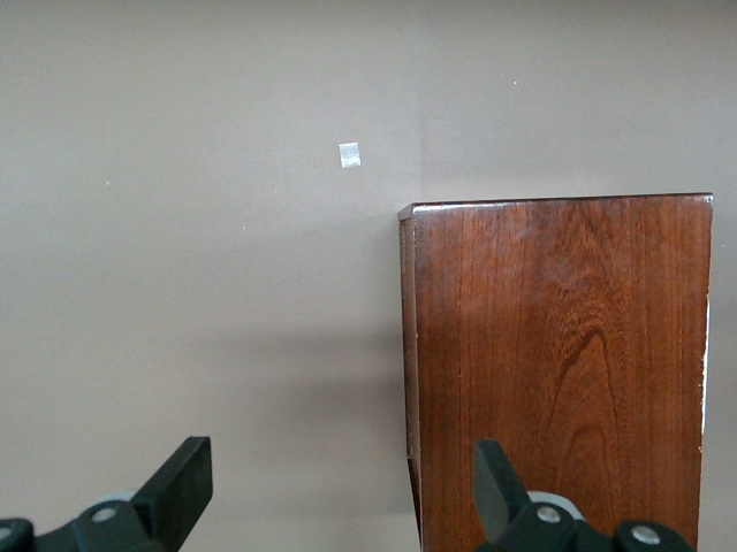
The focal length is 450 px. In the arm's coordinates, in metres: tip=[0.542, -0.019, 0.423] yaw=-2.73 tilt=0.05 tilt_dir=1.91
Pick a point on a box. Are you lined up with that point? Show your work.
Box: pixel (564, 368)
Going straight down, the gripper lands at: (365, 284)
Error right in the image: about 0.177 m
Error up in the image: about -0.049 m
Image right, in the arm's axes = (cos(yaw), sin(yaw)) = (cos(-2.73), sin(-2.73)) = (-0.916, -0.400)
Image up, in the arm's axes = (-sin(yaw), cos(yaw)) = (0.400, -0.916)
Move = error right * image right + error up * image up = 0.177 * (-0.916, -0.400) + (-0.049) * (0.400, -0.916) = (-0.182, -0.026) m
Target = tip + move = (0.542, -0.019) + (-0.182, -0.026) = (0.360, -0.045) m
Length of the move = sqrt((-0.182)^2 + (-0.026)^2) = 0.184 m
Lined up (within 0.02 m)? 0.184 >= 0.02, so no
